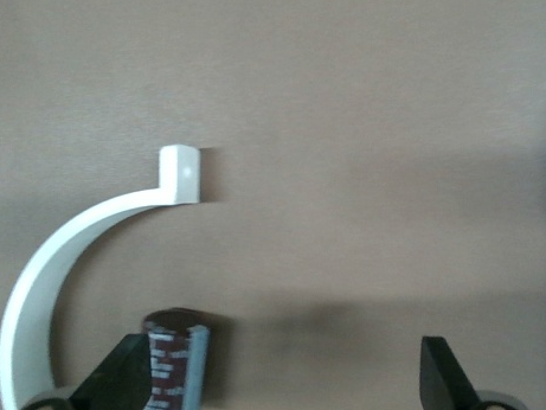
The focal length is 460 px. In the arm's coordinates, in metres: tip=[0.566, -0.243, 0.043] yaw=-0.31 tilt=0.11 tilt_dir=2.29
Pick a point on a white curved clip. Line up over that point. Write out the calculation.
White curved clip: pixel (63, 255)
Going straight down, the gripper lands at: (301, 317)
Error right in the image: about -0.106 m
Error up in the image: about 0.032 m
Image right, in the arm's axes = (cos(yaw), sin(yaw)) = (cos(-0.31), sin(-0.31)) = (0.952, -0.305)
Image up, in the arm's axes = (-sin(yaw), cos(yaw)) = (0.305, 0.952)
Move = error right * image right + error up * image up = -0.106 * (0.952, -0.305) + 0.032 * (0.305, 0.952) = (-0.091, 0.063) m
Target = tip + move = (0.566, -0.243) + (-0.091, 0.063) = (0.475, -0.180) m
Length of the move = sqrt((-0.091)^2 + 0.063^2) = 0.111 m
Lined up before moving (within 0.02 m)? 0.111 >= 0.02, so no
